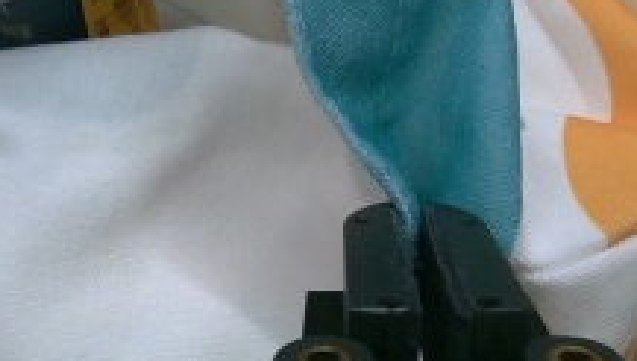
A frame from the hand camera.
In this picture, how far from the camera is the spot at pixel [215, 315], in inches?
5.2 in
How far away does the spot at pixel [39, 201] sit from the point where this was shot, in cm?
13.5 cm
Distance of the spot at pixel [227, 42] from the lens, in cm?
14.9 cm
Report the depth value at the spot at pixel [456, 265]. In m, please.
0.084 m
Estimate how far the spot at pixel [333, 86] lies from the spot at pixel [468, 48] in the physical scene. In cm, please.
2.3 cm
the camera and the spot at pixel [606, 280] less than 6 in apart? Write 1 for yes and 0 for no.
1
